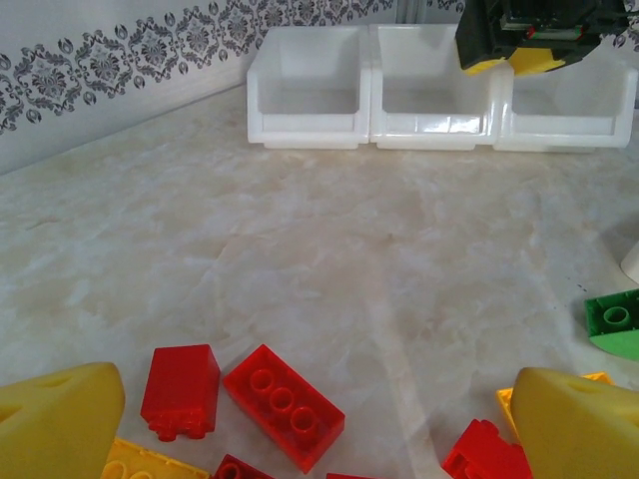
Turn the image a quarter turn anticlockwise: which of the long red brick at pixel (284, 406) or the green brick at pixel (618, 319) is then nearer the right-hand edge?
the long red brick

If we cropped this photo down to only its right half, would the shorter red brick at pixel (182, 390) still be in it?
no

To turn away from the shorter red brick at pixel (182, 390), should the wrist camera pan left or right?
right

A horizontal line sweeps down the photo from the top edge. Which of the long red brick at pixel (284, 406) or the green brick at pixel (618, 319) does it touch first?
the green brick

If the image were rotated 90 degrees counterclockwise, would the long red brick at pixel (284, 406) be above or below the green brick at pixel (618, 319)?
below

If the green brick at pixel (618, 319) and the long red brick at pixel (284, 406) traded places in a tray, with the green brick at pixel (618, 319) moving to where the long red brick at pixel (284, 406) is, which way in the image would the green brick at pixel (618, 319) move, right or left?
left

